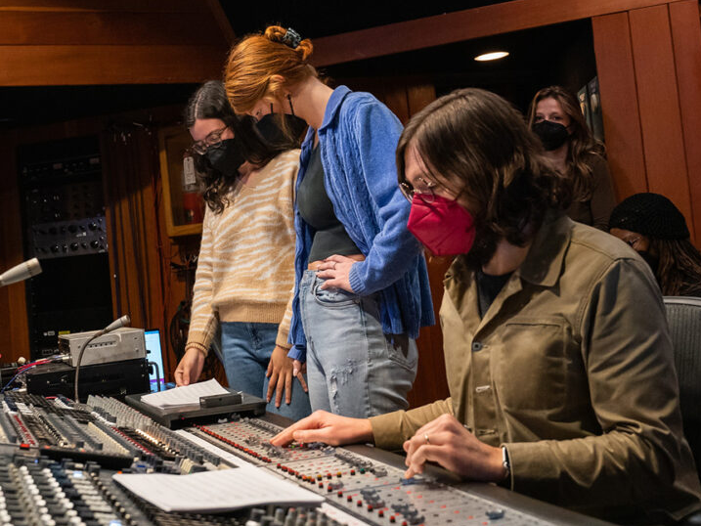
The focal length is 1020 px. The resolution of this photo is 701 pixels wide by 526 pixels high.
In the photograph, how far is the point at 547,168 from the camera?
1842 mm

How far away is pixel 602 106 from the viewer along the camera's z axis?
14.2 feet

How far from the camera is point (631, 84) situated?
4.24 metres

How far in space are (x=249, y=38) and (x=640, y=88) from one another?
208cm

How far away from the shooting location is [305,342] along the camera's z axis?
2745 millimetres

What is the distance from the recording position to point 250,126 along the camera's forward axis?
3.16 m

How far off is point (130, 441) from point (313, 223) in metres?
1.10

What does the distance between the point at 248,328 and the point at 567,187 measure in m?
1.53

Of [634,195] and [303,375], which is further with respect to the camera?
[634,195]

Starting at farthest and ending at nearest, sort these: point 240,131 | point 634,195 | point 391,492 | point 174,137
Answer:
point 174,137, point 634,195, point 240,131, point 391,492

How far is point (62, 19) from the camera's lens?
18.4 feet

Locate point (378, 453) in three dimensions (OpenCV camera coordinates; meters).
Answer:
(0.05, 0.32, 1.72)

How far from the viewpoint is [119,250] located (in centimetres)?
650

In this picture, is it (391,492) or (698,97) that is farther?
(698,97)

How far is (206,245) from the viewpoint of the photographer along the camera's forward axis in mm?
3397

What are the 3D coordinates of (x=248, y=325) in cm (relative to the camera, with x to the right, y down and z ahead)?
(-32, 19, 317)

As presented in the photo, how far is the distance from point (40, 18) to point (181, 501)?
4.87 meters

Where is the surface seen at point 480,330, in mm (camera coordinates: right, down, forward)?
(237, 124, 1843)

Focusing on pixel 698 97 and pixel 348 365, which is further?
pixel 698 97

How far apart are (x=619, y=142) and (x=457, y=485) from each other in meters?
3.14

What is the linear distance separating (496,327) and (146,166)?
489 cm

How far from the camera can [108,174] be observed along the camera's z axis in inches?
257

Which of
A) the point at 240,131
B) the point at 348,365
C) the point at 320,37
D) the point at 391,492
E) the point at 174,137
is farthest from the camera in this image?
the point at 174,137
